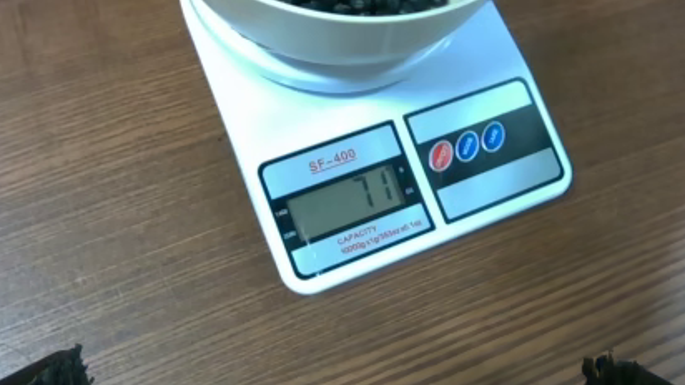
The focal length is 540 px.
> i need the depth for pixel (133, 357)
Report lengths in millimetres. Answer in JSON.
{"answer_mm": 236}
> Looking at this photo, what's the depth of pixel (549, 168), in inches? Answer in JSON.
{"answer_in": 10.3}
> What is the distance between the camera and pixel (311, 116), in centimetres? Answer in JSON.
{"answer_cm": 25.1}
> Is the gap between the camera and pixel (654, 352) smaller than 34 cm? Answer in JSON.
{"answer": true}
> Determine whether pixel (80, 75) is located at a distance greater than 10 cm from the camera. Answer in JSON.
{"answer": true}
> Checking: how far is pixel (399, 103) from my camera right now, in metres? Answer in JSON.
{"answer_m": 0.258}
